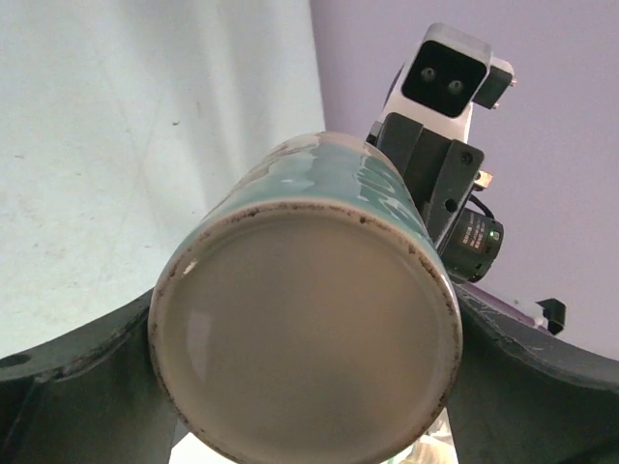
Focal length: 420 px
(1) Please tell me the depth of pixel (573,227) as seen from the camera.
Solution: That's 69.3 cm.
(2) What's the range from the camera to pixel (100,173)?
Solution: 45.7 cm.
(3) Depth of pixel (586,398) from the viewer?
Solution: Its depth is about 5.5 cm.
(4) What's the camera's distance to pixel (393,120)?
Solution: It's 23.6 cm away.
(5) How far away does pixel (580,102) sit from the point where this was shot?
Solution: Roughly 62.3 cm.
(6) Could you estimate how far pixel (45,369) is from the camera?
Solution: 6.4 cm or so.
